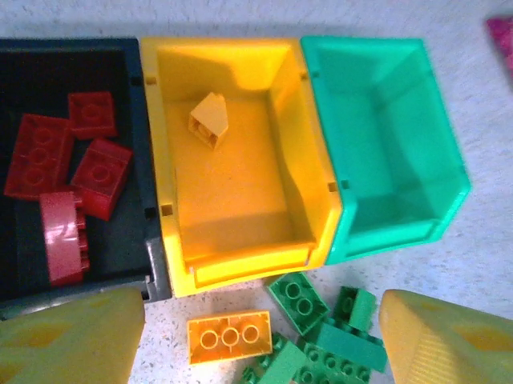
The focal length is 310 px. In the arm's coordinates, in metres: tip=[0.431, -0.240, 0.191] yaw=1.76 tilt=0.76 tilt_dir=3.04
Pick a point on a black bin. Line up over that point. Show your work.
Black bin: at (81, 50)
Where the gripper would land: (209, 285)
Gap right in the picture ≈ -0.095 m
Gap up in the picture ≈ 0.151 m
Picture right, in the arm's axes = (cos(yaw), sin(yaw)) = (cos(1.76), sin(1.76)) = (-0.188, 0.982)
Picture up, in the arm's axes = (-sin(yaw), cos(yaw)) = (-0.982, -0.188)
Move = gap right * picture right + gap up * picture up = -0.095 * (-0.188, 0.982) + 0.151 * (-0.982, -0.188) = (-0.130, -0.122) m
Target = tip + move = (0.431, -0.240) + (-0.130, -0.122) = (0.301, -0.362) m
Length of the move = sqrt((-0.130)^2 + (-0.122)^2) = 0.178 m
Already lined up (within 0.02 m)? 0.178 >= 0.02, so no
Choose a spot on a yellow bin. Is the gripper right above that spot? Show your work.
Yellow bin: at (241, 265)
Where the gripper would land: (209, 285)
Gap right in the picture ≈ 0.023 m
Gap up in the picture ≈ 0.015 m
Picture right, in the arm's axes = (cos(yaw), sin(yaw)) = (cos(1.76), sin(1.76)) = (-0.188, 0.982)
Picture up, in the arm's axes = (-sin(yaw), cos(yaw)) = (-0.982, -0.188)
Move = gap right * picture right + gap up * picture up = 0.023 * (-0.188, 0.982) + 0.015 * (-0.982, -0.188) = (-0.019, 0.020) m
Target = tip + move = (0.431, -0.240) + (-0.019, 0.020) = (0.412, -0.220) m
Length of the move = sqrt((-0.019)^2 + 0.020^2) = 0.028 m
Lined up (within 0.02 m)? 0.028 >= 0.02, so no
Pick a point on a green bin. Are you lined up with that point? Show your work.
Green bin: at (385, 136)
Where the gripper would land: (209, 285)
Gap right in the picture ≈ 0.178 m
Gap up in the picture ≈ 0.147 m
Picture right, in the arm's axes = (cos(yaw), sin(yaw)) = (cos(1.76), sin(1.76)) = (-0.188, 0.982)
Picture up, in the arm's axes = (-sin(yaw), cos(yaw)) = (-0.982, -0.188)
Move = gap right * picture right + gap up * picture up = 0.178 * (-0.188, 0.982) + 0.147 * (-0.982, -0.188) = (-0.178, 0.147) m
Target = tip + move = (0.431, -0.240) + (-0.178, 0.147) = (0.253, -0.093) m
Length of the move = sqrt((-0.178)^2 + 0.147^2) = 0.231 m
Lined up (within 0.02 m)? 0.231 >= 0.02, so no
